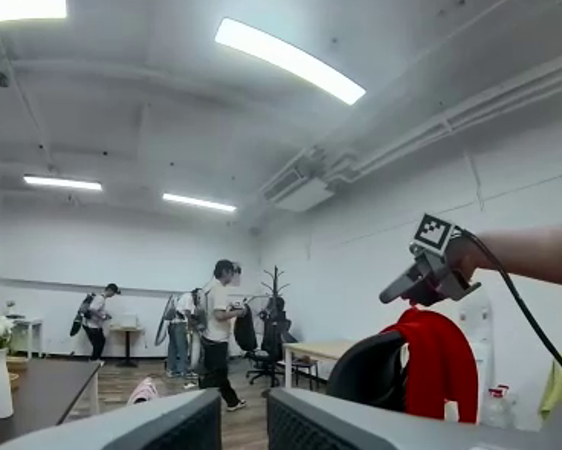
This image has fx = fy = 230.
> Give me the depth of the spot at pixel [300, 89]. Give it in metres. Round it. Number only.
2.7
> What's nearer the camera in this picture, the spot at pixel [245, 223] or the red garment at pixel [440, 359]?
red garment at pixel [440, 359]
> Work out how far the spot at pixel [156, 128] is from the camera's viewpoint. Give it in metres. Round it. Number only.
3.0
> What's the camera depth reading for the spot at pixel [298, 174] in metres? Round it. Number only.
3.3
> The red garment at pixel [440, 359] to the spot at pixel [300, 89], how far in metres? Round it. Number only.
3.0
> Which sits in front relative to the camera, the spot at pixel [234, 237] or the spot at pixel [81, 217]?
spot at pixel [81, 217]
